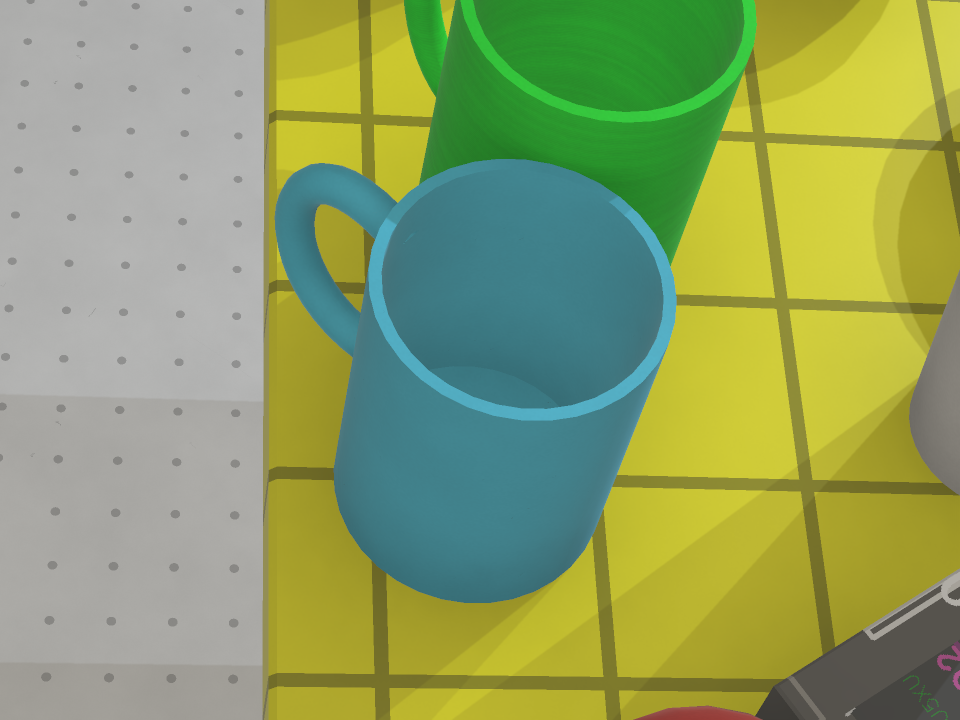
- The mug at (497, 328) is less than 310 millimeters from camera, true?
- No
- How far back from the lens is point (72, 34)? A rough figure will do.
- 1608 millimeters
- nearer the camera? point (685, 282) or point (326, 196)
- Point (326, 196)
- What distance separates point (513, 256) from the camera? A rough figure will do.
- 564 millimeters
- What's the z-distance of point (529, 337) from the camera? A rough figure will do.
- 591 millimeters
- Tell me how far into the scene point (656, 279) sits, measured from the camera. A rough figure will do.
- 526 millimeters
